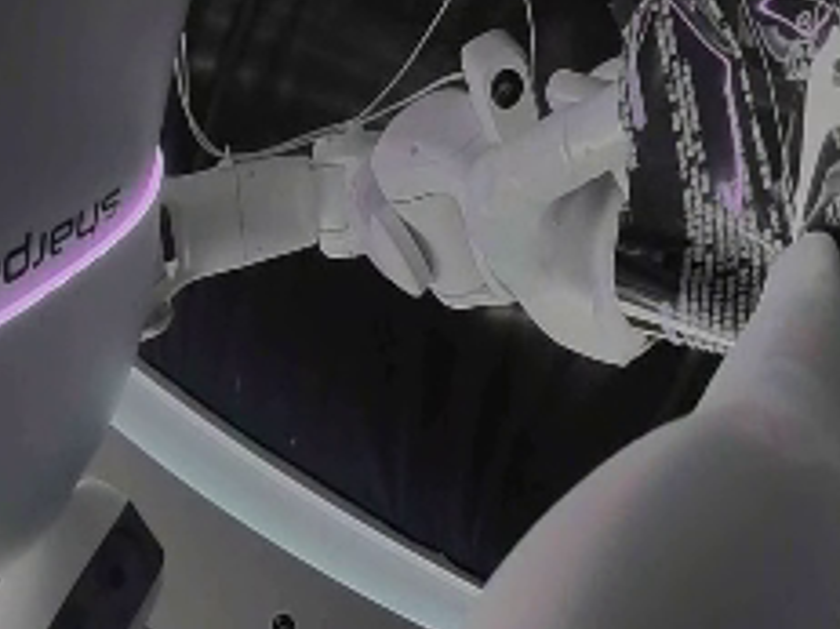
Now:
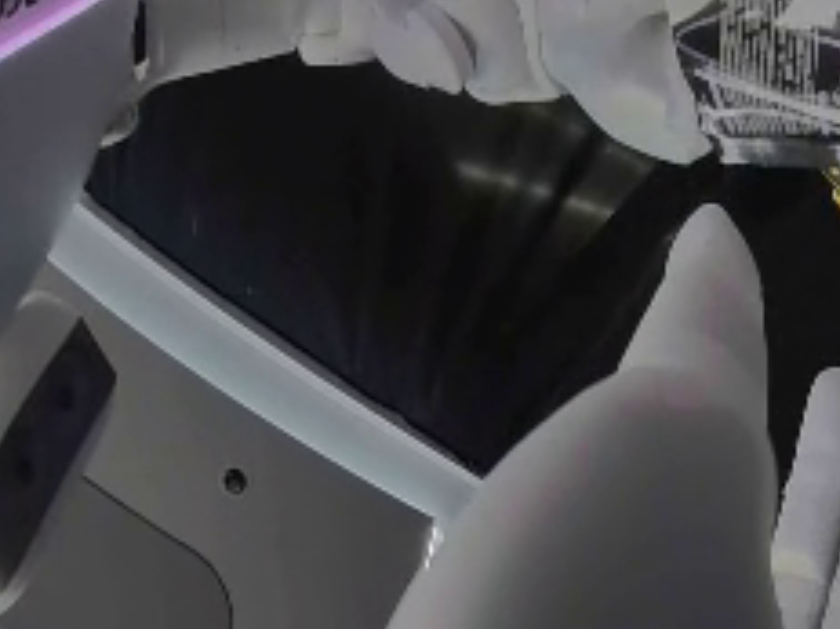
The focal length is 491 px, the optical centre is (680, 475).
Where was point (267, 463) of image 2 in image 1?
[313, 607]
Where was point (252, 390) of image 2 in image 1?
[297, 537]
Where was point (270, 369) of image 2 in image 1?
[314, 516]
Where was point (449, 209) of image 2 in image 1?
[476, 355]
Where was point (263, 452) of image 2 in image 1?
[310, 597]
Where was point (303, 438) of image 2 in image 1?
[348, 581]
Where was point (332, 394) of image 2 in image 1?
[375, 538]
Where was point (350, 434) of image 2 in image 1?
[394, 576]
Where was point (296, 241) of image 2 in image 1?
[333, 394]
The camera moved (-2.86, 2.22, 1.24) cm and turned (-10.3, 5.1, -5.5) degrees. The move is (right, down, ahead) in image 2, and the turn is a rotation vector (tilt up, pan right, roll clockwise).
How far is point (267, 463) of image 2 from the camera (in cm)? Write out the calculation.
In image 1: (313, 607)
Lens distortion: too large to triangulate
Estimated depth ≈ 122.4 cm
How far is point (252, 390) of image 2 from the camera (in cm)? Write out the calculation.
In image 1: (297, 537)
Lens distortion: too large to triangulate
Estimated depth ≈ 121.3 cm
